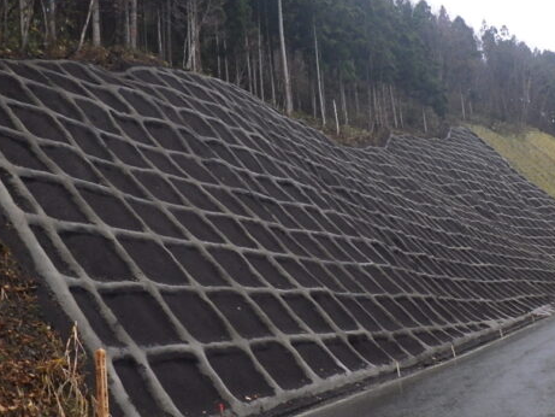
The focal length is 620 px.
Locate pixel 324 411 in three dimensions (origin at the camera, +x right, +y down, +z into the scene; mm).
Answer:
(712, 3054, 9448)

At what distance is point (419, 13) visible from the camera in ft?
193

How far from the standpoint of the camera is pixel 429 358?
48.4 feet

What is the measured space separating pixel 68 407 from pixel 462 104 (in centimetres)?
5455

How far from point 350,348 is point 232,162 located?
6539 millimetres

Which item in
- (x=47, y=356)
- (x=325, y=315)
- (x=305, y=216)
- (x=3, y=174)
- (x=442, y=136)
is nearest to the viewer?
(x=47, y=356)

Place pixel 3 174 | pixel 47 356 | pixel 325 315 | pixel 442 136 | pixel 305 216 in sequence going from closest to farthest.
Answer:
pixel 47 356
pixel 3 174
pixel 325 315
pixel 305 216
pixel 442 136

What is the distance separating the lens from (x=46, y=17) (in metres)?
19.0

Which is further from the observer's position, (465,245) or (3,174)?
(465,245)

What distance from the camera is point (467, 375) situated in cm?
1151

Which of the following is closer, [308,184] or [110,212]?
[110,212]

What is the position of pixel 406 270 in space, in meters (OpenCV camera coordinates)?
(4.02, 1.93, 19.36)

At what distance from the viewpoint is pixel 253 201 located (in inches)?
620

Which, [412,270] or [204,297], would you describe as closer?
[204,297]

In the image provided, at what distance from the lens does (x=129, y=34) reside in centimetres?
2229

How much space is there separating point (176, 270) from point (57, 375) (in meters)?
3.74

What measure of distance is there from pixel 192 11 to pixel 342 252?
40.0 feet

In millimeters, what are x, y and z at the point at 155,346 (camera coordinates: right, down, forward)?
(-1669, 1892, 8653)

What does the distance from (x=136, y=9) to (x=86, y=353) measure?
19008mm

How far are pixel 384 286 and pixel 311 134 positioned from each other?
10213 millimetres

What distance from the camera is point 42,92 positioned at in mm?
12960

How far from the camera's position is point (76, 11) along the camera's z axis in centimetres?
2283

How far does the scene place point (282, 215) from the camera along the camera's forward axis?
16450mm
